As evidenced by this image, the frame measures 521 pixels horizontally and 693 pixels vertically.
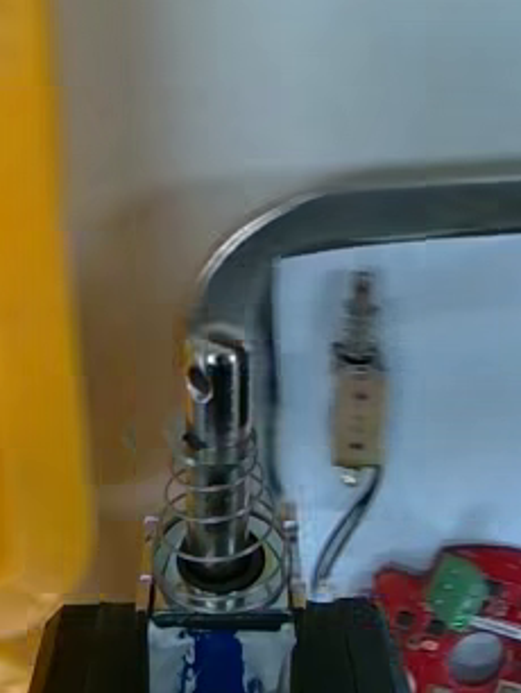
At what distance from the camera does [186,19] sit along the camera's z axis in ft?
0.662

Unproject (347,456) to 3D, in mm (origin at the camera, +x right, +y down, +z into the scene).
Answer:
(23, 28, 243)

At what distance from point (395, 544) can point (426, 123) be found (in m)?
0.126

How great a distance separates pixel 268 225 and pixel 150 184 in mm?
39

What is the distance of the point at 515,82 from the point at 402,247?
1.99 inches

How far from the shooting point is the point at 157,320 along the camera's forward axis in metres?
0.236

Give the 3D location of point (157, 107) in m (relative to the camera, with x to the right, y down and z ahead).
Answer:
(-0.025, -0.058, 0.210)

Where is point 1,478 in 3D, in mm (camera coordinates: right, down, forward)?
(-50, 25, 175)

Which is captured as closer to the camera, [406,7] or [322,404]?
[406,7]

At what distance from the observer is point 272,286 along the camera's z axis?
0.231 metres

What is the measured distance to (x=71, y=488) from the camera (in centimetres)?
17.7

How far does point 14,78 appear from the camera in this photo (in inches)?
5.50

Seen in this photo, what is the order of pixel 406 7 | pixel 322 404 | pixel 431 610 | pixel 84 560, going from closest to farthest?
pixel 84 560, pixel 406 7, pixel 322 404, pixel 431 610

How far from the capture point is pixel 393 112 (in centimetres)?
21.8

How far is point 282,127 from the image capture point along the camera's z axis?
217mm

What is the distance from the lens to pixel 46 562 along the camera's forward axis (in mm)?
184

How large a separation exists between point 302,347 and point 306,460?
0.117 ft

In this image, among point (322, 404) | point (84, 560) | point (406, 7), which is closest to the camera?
point (84, 560)

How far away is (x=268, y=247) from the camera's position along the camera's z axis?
19.8cm

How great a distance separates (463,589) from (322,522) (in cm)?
4.7

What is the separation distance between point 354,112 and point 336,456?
9.0 cm

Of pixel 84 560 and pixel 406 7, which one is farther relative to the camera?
pixel 406 7
